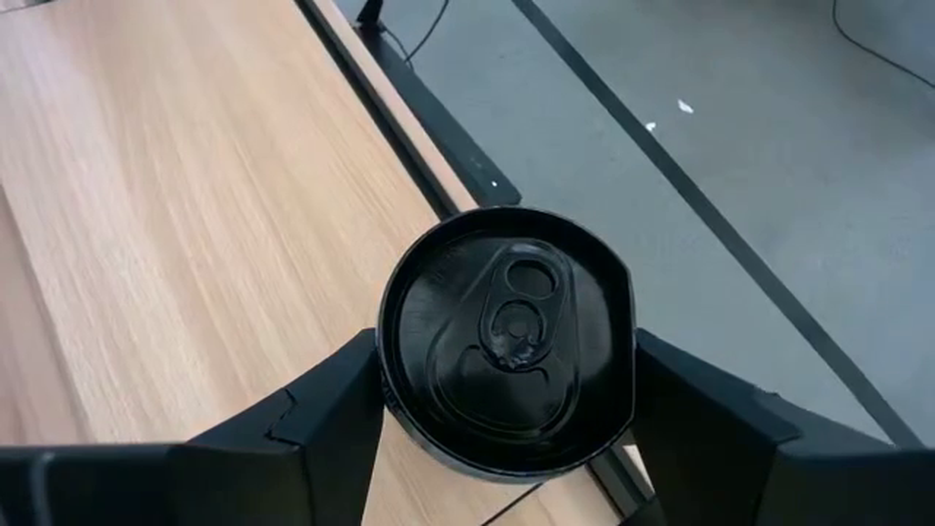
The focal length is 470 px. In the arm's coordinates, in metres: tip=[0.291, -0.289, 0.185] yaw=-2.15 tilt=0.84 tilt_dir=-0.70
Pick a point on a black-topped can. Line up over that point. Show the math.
Black-topped can: pixel (509, 341)
Where the gripper would land: (509, 345)
Error right in the picture ≈ -0.004 m
Error up in the picture ≈ -0.005 m
Picture right, in the arm's axes = (cos(yaw), sin(yaw)) = (cos(-2.15), sin(-2.15)) = (-0.547, -0.837)
Picture up, in the arm's axes = (-sin(yaw), cos(yaw)) = (0.837, -0.547)
Move = error right × picture right + error up × picture up = -0.004 × (-0.547, -0.837) + (-0.005) × (0.837, -0.547) = (-0.002, 0.006) m
New position = tip + move = (0.291, -0.289) + (-0.002, 0.006) = (0.289, -0.283) m
Distance to move = √((-0.002)² + 0.006²) = 0.006 m
Lined up already (within 0.02 m)? 0.006 < 0.02, so yes
